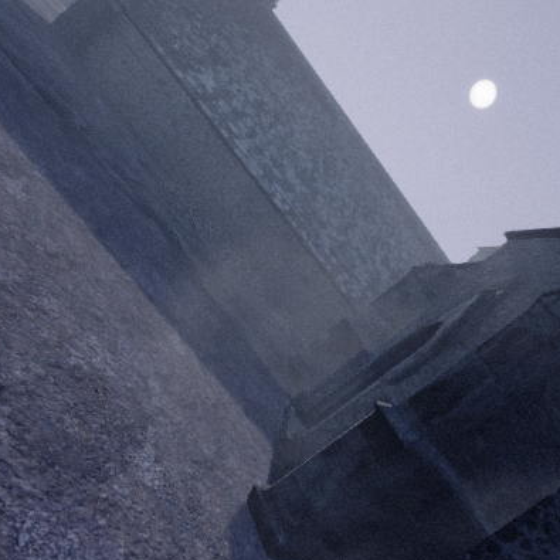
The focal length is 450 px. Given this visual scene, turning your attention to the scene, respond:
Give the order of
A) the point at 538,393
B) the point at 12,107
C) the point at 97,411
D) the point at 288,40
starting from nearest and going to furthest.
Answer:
the point at 97,411, the point at 538,393, the point at 12,107, the point at 288,40

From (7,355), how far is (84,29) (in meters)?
20.4

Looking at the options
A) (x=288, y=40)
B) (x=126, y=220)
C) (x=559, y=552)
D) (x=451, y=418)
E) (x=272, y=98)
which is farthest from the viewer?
(x=288, y=40)

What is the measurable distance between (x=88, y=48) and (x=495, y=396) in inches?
865

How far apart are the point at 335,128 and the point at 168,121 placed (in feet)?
30.5

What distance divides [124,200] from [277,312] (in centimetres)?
800

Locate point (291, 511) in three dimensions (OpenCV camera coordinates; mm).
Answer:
(158, 3035, 5662)

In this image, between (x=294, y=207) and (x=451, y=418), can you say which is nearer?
(x=451, y=418)

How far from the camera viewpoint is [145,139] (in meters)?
21.3

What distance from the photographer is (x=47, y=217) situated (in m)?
7.47

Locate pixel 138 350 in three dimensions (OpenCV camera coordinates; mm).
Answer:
(-2034, 1067, 6787)

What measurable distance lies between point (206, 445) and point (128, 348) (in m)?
1.78

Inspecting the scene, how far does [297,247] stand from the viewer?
21.0m

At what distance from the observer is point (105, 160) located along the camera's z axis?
1302 cm

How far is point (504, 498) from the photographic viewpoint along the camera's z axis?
6.38 metres

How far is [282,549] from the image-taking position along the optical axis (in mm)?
5511

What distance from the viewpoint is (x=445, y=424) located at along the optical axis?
5.65 m

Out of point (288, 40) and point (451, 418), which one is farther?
point (288, 40)

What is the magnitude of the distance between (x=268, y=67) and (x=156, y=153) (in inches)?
311

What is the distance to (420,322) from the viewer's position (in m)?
11.5

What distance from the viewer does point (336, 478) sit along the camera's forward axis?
5582 mm

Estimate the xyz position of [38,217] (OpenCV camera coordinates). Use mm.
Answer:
(-3502, -867, 7230)

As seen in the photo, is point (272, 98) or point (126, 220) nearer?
point (126, 220)
